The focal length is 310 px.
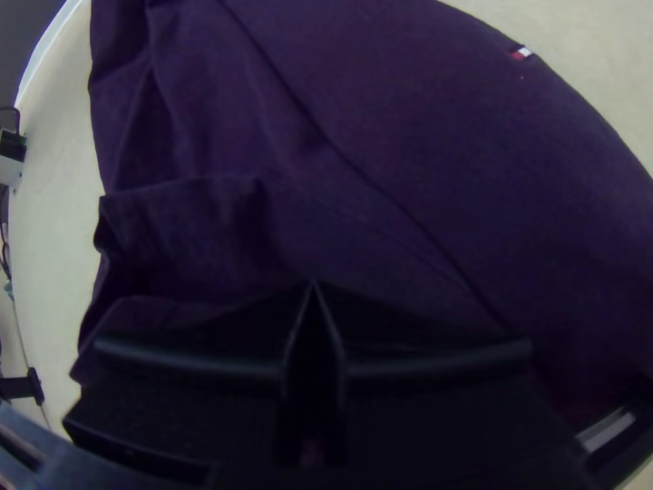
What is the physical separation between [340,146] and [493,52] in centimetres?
8.3

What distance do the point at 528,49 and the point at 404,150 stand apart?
0.08 m

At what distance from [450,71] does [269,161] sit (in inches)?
3.61

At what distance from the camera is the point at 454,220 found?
4.43 inches

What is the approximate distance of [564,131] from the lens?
9.3 centimetres

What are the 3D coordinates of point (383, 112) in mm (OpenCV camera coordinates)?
(25, -56, 122)

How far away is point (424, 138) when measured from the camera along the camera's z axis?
117 mm

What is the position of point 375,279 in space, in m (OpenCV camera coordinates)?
(0.019, 0.013, 0.118)

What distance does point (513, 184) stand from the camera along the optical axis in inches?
4.15

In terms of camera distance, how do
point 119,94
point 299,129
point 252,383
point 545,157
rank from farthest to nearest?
point 119,94
point 299,129
point 545,157
point 252,383

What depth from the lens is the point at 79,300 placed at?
18.8cm

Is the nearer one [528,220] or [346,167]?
[528,220]

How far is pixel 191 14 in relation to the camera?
164 millimetres

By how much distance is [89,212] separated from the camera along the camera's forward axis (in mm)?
189

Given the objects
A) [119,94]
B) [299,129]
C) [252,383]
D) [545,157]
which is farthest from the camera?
[119,94]

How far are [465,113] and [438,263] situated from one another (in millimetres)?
62

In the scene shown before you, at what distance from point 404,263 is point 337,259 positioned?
26mm

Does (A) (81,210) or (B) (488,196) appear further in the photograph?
(A) (81,210)

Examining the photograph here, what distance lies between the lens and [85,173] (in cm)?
19.7

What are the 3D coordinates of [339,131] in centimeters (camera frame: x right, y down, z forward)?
(0.6, -4.9, 12.9)

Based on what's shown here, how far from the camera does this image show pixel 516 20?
9.7cm

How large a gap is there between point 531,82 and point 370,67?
2.91 inches

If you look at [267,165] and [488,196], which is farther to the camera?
[267,165]
